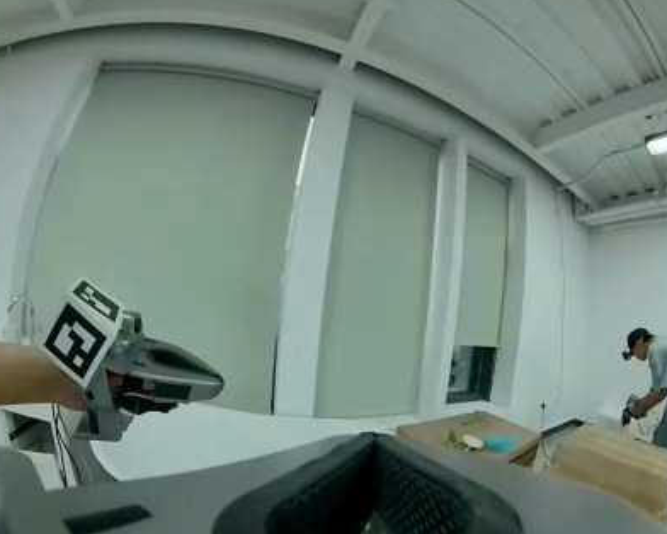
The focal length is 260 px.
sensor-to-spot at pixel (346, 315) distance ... 1.55 m.
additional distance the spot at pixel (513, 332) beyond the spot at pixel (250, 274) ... 0.32 m.
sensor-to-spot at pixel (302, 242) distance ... 1.39 m.
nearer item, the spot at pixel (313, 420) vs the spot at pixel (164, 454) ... The spot at pixel (164, 454).
